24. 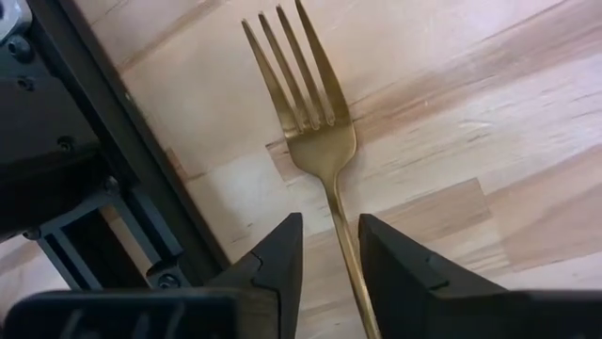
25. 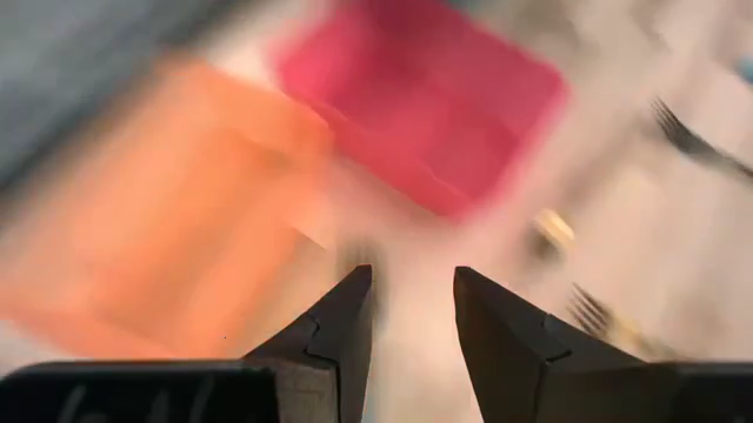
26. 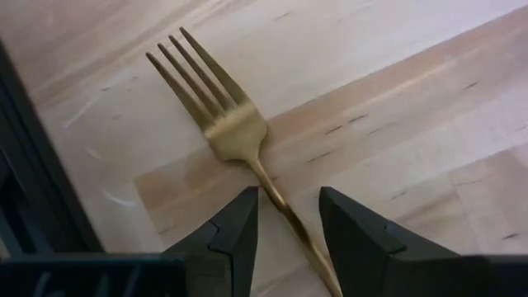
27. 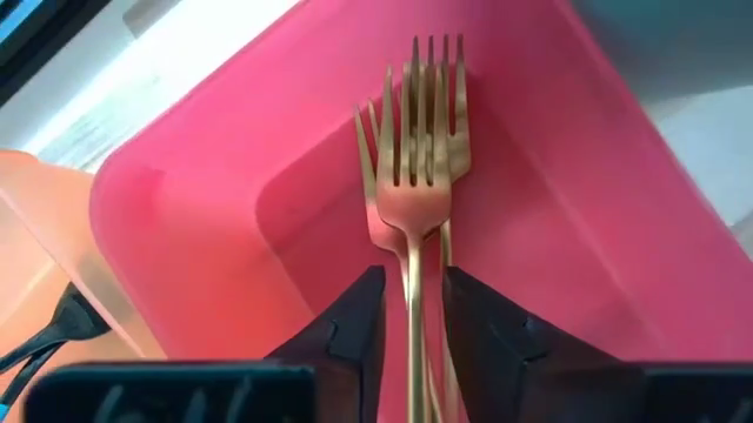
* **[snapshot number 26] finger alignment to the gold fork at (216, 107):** Left: 3 centimetres, up: 4 centimetres.
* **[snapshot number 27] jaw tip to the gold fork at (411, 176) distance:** 4 centimetres.
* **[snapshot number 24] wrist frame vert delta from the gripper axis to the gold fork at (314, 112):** Up: 4 centimetres.
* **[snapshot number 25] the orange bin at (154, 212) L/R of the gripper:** Left.
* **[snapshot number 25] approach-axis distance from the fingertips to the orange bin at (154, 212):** 16 centimetres.
